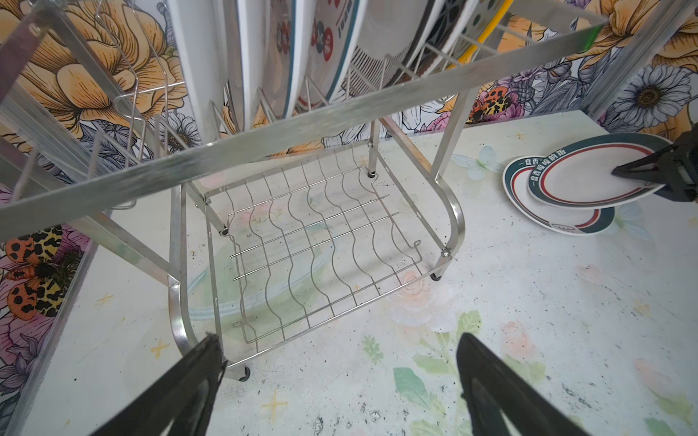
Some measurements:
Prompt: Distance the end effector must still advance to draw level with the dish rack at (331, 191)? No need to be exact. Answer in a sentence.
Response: The forward offset of the dish rack at (331, 191) from the gripper's fingertips along the gripper's pointing direction is 40 cm.

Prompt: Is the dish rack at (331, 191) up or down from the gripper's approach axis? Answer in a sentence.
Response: For pointing at the dish rack at (331, 191), the required vertical shift in the gripper frame is down.

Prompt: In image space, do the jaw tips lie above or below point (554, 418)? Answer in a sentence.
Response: The jaw tips appear above point (554, 418) in the picture.

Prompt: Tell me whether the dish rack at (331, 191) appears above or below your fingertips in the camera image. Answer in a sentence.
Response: In the camera image, the dish rack at (331, 191) is above the fingertips.

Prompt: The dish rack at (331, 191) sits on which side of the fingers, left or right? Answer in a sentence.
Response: In this image, the dish rack at (331, 191) sits on the gripper's left.

